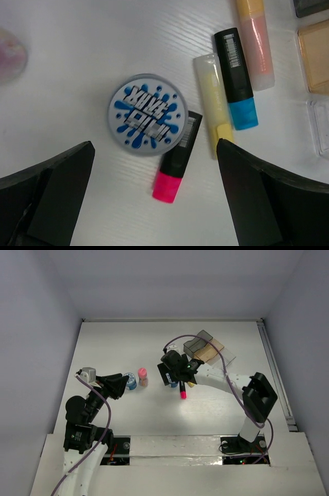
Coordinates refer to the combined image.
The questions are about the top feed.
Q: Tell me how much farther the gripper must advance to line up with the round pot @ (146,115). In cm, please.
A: 2.6
